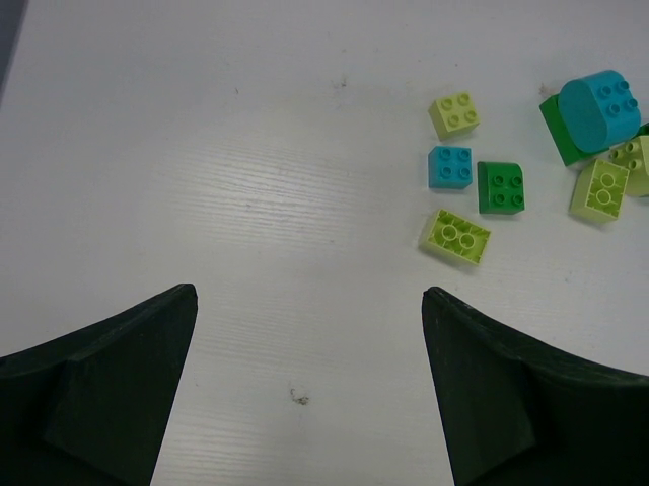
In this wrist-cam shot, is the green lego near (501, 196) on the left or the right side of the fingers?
right
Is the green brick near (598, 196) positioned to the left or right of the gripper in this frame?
right
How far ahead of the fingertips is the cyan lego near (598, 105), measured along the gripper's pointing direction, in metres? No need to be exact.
about 0.20 m
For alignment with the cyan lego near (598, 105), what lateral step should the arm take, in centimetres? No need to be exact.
22 cm to the right
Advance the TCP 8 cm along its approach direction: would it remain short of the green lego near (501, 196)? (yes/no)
yes
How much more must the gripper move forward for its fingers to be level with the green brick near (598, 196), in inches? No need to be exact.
about 7 in
